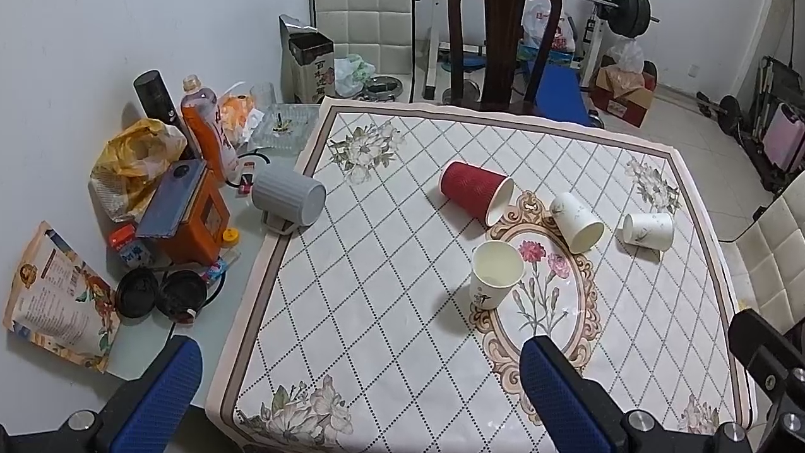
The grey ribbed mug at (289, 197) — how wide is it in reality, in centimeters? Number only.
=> 13.2
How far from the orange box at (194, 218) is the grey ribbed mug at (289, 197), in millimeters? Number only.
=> 156
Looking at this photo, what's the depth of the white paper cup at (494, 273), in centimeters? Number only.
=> 50.5
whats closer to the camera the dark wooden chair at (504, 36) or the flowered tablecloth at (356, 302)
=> flowered tablecloth
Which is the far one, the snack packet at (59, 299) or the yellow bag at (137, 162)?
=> yellow bag
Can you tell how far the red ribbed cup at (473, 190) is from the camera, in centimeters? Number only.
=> 61.1
